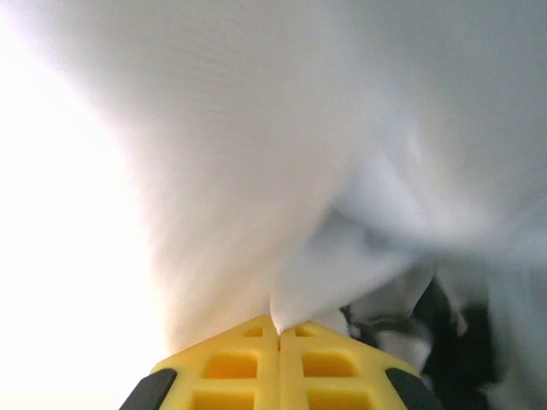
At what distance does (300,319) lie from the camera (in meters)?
0.09

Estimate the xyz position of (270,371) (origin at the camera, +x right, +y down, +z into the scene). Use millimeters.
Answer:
(-1, 31, 63)

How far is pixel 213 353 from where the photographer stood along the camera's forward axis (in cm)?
7.1

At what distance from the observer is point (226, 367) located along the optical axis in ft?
0.24

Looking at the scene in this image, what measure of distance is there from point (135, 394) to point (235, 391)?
17mm

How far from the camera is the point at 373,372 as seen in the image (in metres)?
0.06

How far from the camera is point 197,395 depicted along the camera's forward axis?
2.30 inches

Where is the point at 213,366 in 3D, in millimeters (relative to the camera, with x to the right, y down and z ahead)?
(-13, 33, 70)

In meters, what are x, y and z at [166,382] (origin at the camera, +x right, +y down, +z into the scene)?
(-0.019, 0.031, 0.060)

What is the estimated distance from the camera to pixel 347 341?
2.92 inches

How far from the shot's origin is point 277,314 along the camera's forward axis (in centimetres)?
9.1

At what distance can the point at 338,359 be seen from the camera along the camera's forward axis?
0.07m

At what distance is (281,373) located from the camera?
0.06 meters
